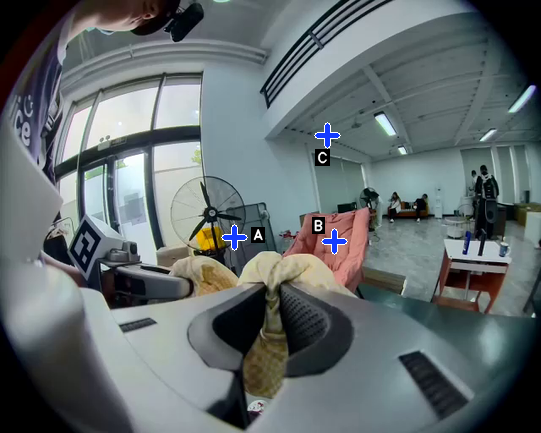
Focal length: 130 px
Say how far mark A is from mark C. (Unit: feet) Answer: about 11.4 feet
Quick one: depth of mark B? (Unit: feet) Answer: about 3.7 feet
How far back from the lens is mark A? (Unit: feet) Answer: about 6.2 feet
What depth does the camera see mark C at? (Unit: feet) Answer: about 9.9 feet
